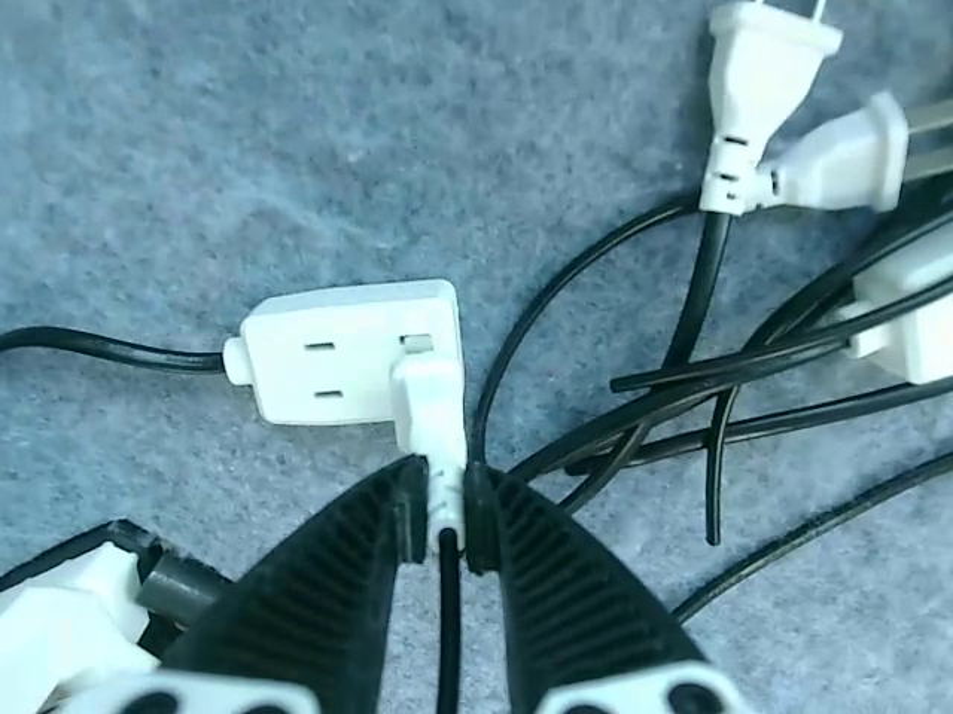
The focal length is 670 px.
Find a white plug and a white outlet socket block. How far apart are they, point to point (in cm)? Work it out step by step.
White plug: at (772, 51), depth ~ 13.0 cm
White outlet socket block: at (316, 353), depth ~ 15.5 cm
Offset in the image plane ~ 11.1 cm
Depth offset = 15.5 - 13.0 = 2.5 cm
Total distance = sqrt(offset in the image plane**2 + depth offset**2) = sqrt(11.1**2 + 2.5**2) = 11.4 cm
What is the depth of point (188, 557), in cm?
20.0
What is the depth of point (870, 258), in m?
0.14
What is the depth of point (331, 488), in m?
0.19
